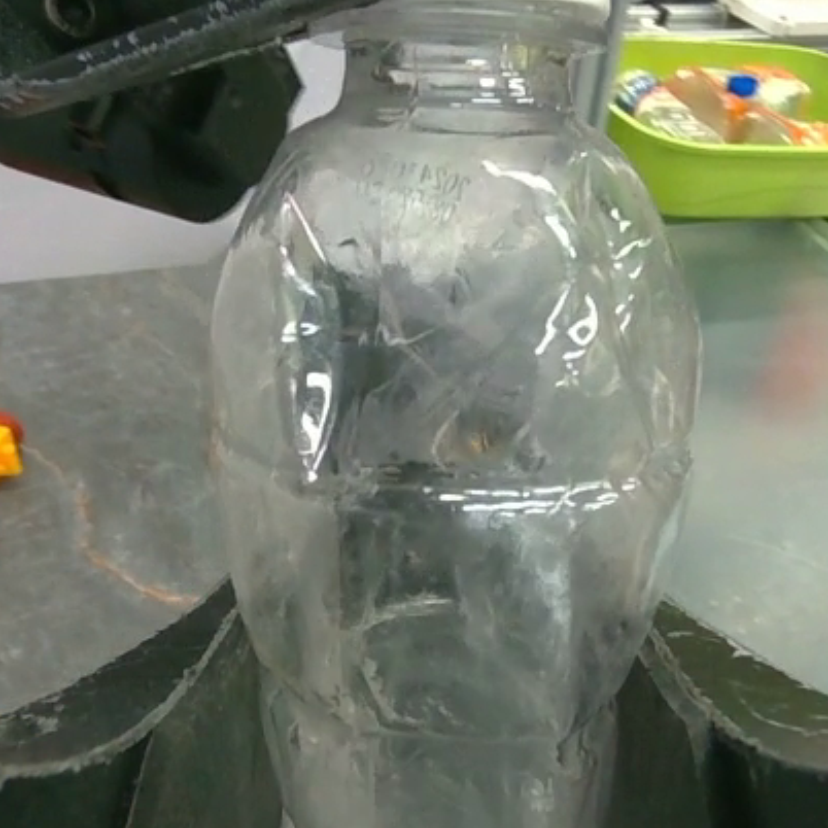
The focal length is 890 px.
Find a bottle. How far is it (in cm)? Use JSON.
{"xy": [454, 347], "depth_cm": 8.2}
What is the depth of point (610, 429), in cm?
8.5
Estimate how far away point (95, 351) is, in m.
0.61
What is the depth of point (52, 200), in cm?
66.5
